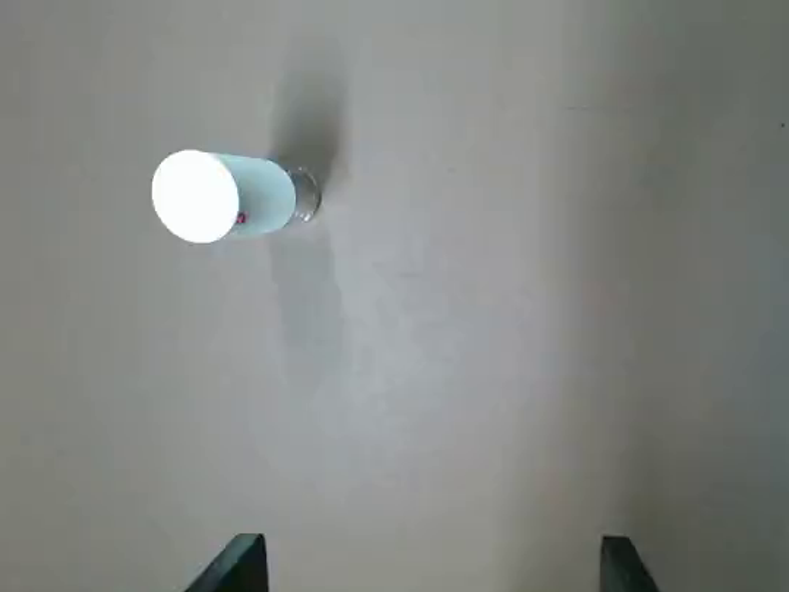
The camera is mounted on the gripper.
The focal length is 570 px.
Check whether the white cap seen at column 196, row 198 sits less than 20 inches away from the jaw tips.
Yes
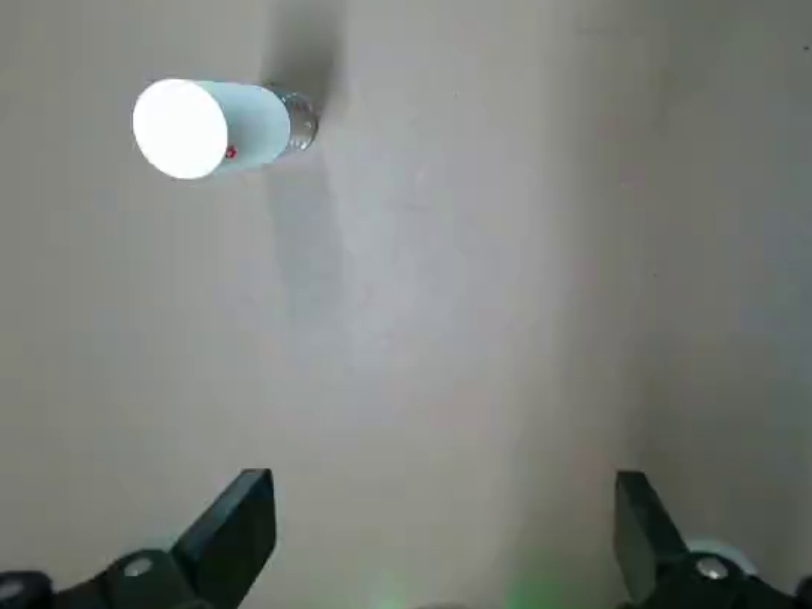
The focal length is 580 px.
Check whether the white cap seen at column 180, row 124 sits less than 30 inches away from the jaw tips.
Yes
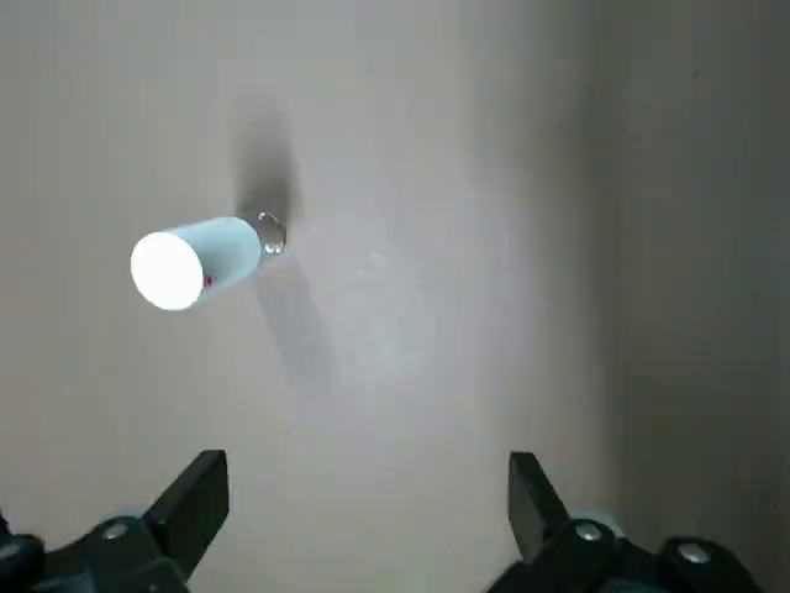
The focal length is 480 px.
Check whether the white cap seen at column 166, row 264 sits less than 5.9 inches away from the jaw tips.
No
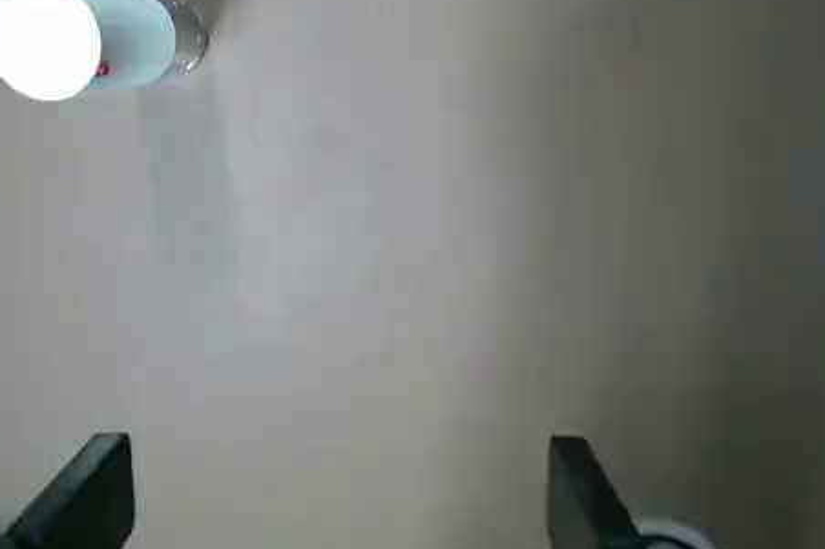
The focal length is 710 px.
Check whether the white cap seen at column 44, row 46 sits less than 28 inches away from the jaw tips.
Yes
